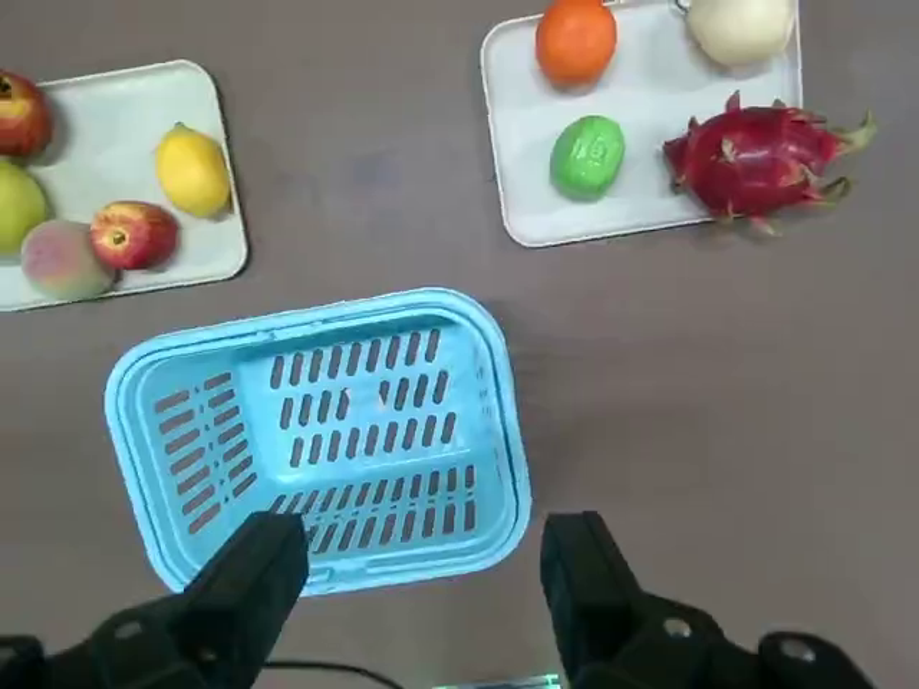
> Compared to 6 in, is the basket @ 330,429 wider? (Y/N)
Y
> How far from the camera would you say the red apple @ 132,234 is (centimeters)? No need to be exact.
It's about 54 cm away.
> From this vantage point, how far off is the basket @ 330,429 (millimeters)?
Maybe 622 mm.
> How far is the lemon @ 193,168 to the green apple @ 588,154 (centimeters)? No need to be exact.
approx 37 cm
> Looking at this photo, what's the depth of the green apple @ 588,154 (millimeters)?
It's about 497 mm away.
